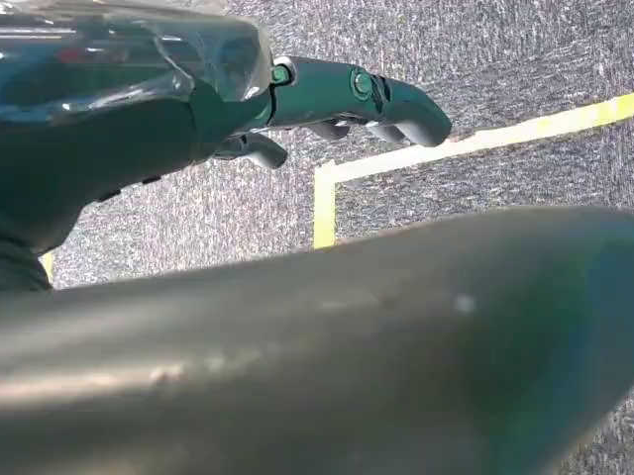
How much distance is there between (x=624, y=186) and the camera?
1.479ft

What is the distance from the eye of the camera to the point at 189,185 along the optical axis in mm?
844

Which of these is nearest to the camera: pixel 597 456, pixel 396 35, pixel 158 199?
pixel 597 456

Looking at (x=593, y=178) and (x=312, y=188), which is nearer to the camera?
(x=593, y=178)

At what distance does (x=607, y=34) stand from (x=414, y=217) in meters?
0.316

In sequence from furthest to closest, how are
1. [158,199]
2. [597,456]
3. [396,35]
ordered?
[158,199], [396,35], [597,456]

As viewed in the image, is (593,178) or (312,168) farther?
(312,168)

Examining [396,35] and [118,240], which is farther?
[118,240]

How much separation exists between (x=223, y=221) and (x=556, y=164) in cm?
54.7

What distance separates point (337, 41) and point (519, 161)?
0.353 meters

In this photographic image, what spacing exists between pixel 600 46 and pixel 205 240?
677 millimetres

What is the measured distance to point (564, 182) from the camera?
48.5 centimetres

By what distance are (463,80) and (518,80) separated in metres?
0.072

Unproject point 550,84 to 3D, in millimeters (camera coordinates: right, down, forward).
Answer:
(288, -189, 503)

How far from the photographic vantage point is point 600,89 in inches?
18.58

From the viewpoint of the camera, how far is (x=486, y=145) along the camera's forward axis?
1.768ft

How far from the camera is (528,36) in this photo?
1.713 feet

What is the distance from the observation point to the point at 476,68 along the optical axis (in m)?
0.555

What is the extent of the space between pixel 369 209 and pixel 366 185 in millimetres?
37

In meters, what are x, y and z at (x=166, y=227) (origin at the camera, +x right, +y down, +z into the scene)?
(-0.299, -0.021, 0.872)

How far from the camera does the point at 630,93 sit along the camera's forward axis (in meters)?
0.456

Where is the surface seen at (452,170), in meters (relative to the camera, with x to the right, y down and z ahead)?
(0.183, -0.090, 0.561)

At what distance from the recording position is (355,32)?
0.664 m
